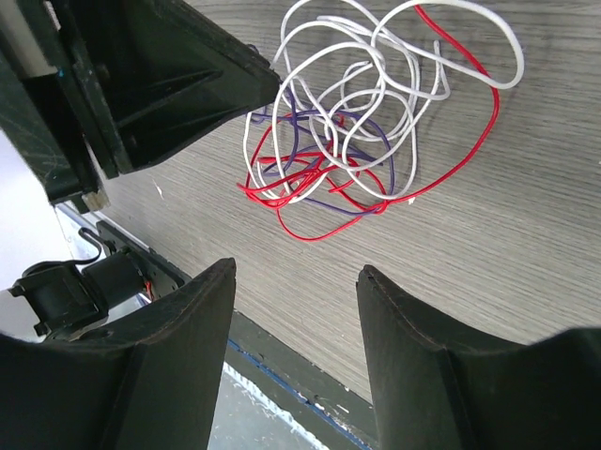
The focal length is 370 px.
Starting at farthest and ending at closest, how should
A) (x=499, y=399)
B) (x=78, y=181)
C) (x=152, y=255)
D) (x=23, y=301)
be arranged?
1. (x=152, y=255)
2. (x=23, y=301)
3. (x=78, y=181)
4. (x=499, y=399)

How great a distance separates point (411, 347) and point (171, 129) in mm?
128

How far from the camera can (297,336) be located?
0.327 m

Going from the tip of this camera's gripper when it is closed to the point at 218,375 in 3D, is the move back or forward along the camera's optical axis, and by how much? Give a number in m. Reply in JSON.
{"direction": "back", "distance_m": 0.030}

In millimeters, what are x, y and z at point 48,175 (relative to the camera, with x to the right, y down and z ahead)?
(-78, -15, 111)

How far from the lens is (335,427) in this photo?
0.347m

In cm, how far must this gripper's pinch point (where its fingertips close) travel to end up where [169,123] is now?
8.0

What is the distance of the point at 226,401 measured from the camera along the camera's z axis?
50.6 cm

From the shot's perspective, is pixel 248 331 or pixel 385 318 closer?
pixel 385 318

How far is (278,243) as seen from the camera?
11.39 inches

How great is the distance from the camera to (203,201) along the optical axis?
1.099ft

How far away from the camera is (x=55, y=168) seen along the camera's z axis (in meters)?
0.111

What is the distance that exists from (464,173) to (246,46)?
11.5 cm

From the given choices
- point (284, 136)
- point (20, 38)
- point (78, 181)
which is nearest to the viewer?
point (20, 38)

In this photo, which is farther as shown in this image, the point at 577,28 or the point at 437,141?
the point at 437,141

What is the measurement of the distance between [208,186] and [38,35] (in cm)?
23.2

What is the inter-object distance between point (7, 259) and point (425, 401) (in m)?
0.803

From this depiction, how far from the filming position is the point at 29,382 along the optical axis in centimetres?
4.2

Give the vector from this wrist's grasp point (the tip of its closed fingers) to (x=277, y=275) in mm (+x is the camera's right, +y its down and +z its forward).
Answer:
(-18, 24, 159)

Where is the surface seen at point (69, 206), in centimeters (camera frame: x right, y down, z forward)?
(-39.5, -3.1, 61.8)

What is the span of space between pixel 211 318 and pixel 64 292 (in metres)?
0.381

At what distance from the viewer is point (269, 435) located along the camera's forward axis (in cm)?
45.7

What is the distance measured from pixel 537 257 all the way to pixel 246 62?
0.156m

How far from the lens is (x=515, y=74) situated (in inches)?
5.72

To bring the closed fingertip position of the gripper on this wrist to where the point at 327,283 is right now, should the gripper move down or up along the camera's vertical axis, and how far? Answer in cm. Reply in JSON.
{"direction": "down", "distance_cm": 2.6}

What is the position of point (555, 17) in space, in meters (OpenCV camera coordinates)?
(0.091, -0.075, 0.131)

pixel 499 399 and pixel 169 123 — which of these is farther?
pixel 169 123
